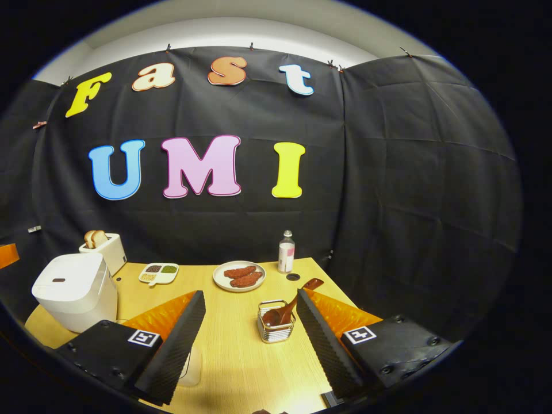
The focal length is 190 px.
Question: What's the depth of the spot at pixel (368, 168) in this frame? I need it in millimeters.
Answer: approximately 938 mm

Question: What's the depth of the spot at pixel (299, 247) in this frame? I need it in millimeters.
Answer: approximately 1040 mm

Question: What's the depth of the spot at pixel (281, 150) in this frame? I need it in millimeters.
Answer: approximately 918 mm

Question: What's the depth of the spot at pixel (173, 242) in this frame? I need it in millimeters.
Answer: approximately 782 mm

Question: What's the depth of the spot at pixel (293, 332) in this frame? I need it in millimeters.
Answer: approximately 393 mm

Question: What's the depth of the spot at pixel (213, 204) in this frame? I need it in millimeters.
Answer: approximately 827 mm

